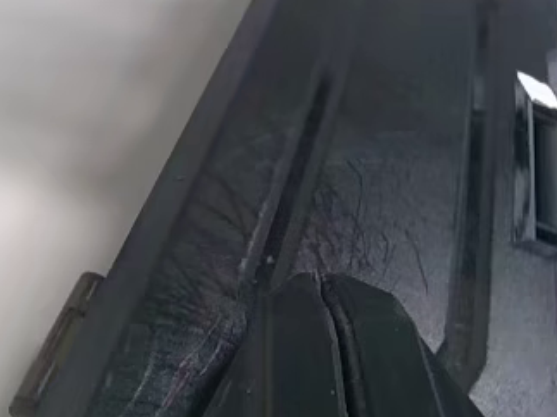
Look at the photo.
<question>What's the distance to the spot at [254, 104] from the camera position?</question>
<answer>13.3 centimetres</answer>
<question>Is the distance from the camera to the spot at [468, 245] greater than the distance to the spot at [52, 31]? (yes/no)</question>
<answer>no</answer>
<question>please estimate depth for the spot at [480, 281]</question>
<answer>11.8 centimetres</answer>
<question>In three-dimensional space, how far apart are the spot at [507, 383] and the spot at [421, 214]?</question>
<answer>3.4 centimetres</answer>
